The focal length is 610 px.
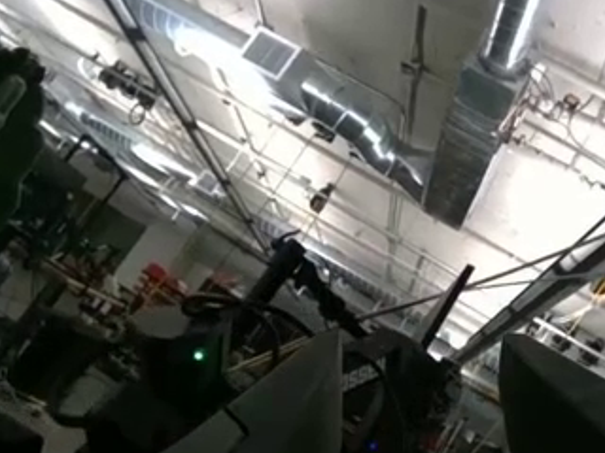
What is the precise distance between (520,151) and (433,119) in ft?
1.751

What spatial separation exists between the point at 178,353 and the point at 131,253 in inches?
184.87

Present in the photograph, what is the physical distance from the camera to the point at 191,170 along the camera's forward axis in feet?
16.954

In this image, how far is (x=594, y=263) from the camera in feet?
8.894

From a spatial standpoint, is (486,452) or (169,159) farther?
(169,159)

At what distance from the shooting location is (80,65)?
530.7 centimetres

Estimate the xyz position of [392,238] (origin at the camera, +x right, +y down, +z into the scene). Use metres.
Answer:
(0.739, 0.101, 4.959)

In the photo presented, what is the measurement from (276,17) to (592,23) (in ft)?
5.803

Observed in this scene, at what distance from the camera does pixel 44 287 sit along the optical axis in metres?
4.196

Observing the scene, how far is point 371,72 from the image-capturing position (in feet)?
11.089

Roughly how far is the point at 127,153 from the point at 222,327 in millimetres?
4939

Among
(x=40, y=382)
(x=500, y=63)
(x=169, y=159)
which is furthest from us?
(x=169, y=159)

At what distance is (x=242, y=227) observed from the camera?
16.768ft

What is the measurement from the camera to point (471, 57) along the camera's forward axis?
243.5 cm

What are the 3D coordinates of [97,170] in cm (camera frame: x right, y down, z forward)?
(-163.3, -44.3, 513.7)

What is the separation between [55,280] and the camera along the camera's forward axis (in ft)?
14.004

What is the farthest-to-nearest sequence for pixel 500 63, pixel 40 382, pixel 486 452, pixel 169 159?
pixel 169 159 > pixel 486 452 > pixel 40 382 > pixel 500 63

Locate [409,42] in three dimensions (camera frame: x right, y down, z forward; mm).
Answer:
(526, -901, 2992)

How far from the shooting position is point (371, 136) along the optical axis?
3.447 metres

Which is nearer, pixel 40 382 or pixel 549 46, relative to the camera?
pixel 549 46

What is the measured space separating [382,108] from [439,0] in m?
0.932

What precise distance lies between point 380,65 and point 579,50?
1.120m

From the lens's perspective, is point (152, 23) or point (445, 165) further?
point (152, 23)
